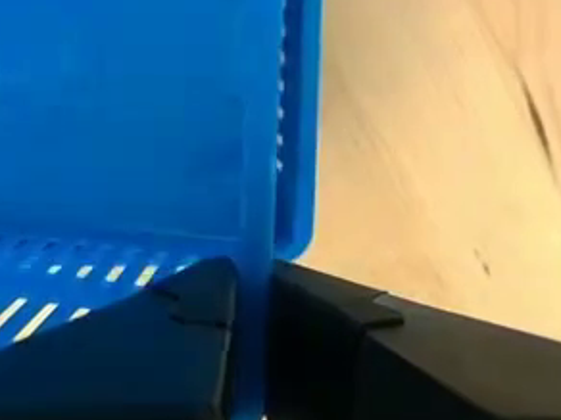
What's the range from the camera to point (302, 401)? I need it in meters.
About 0.077 meters.
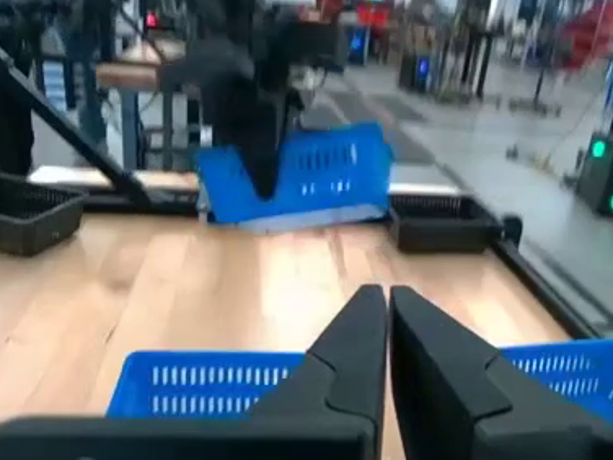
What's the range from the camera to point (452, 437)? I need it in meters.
About 0.065 meters.
